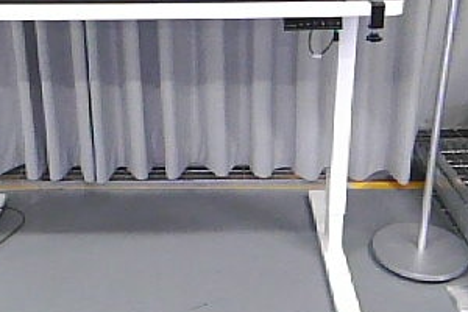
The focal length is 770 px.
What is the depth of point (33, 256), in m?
2.232
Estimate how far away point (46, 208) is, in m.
2.480
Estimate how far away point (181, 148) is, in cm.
254.6
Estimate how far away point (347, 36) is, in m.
1.919
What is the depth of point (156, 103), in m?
2.549
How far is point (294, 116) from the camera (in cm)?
255.8
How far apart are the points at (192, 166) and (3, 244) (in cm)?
67.6
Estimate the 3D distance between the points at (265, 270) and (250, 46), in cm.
71.3
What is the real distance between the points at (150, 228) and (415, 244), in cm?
78.4
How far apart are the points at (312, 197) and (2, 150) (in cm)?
106.0
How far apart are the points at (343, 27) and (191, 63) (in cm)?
69.3
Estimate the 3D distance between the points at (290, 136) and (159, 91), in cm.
46.6
